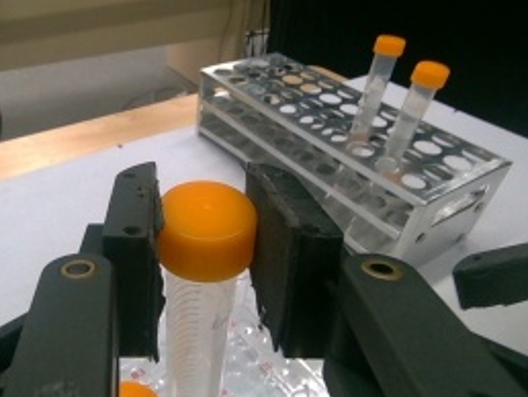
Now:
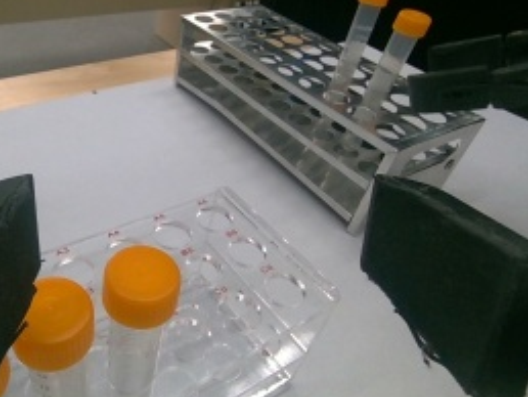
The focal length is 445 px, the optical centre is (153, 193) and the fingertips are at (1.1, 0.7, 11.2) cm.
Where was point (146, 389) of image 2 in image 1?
out of view
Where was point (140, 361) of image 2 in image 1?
out of view
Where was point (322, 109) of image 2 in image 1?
[344, 160]
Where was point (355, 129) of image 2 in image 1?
[379, 181]
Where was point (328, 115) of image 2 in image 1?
[351, 166]
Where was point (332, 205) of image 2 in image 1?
[360, 252]
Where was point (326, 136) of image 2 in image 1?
[348, 183]
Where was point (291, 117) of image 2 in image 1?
[313, 166]
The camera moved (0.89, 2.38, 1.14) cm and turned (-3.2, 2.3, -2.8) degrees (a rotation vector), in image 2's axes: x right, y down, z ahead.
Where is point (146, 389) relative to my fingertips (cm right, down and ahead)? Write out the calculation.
In image 1: out of view, so can't triangulate
Depth: about 14.4 cm
Right of the camera = (x - centre x) * depth / focal length = (146 - 153) * 14.4 / 445 = -0.2 cm
Down from the camera = (y - centre y) * depth / focal length = (389 - 193) * 14.4 / 445 = 6.3 cm
From the fingertips = (right, down, depth) - fingertips = (-0.2, 6.3, 14.4) - (1.1, 0.7, 11.2) = (-1.3, 5.6, 3.2) cm
Between the fingers? no
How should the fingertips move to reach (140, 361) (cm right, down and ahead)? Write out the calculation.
In image 1: out of view, so can't triangulate
Depth: about 12.9 cm
Right of the camera = (x - centre x) * depth / focal length = (140 - 153) * 12.9 / 445 = -0.4 cm
Down from the camera = (y - centre y) * depth / focal length = (361 - 193) * 12.9 / 445 = 4.9 cm
From the fingertips = (right, down, depth) - fingertips = (-0.4, 4.9, 12.9) - (1.1, 0.7, 11.2) = (-1.5, 4.2, 1.7) cm
Between the fingers? no
